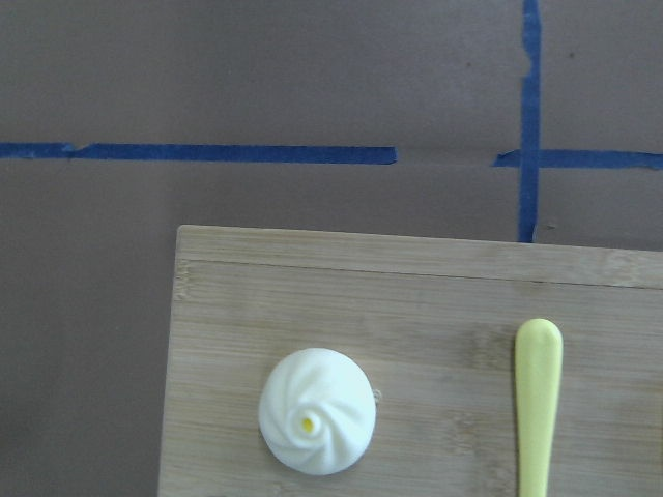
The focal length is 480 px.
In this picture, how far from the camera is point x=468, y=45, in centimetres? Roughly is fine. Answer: 27 centimetres
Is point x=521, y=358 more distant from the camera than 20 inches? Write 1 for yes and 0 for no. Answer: 0
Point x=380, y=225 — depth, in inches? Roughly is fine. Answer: 11 inches
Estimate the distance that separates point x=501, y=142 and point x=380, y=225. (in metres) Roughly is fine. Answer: 0.08 metres
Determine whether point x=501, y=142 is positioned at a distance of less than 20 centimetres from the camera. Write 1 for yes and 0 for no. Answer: 0
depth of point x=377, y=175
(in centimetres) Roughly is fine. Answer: 27 centimetres
